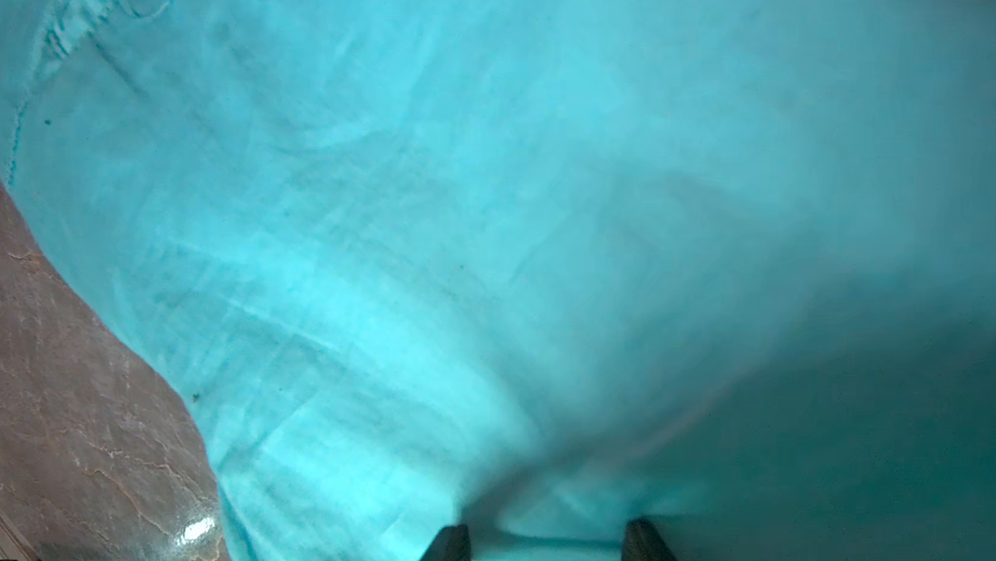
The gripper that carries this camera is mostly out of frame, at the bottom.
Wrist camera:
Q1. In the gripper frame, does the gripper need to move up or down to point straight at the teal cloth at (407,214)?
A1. Up.

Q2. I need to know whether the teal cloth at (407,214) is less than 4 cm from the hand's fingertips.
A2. Nope.

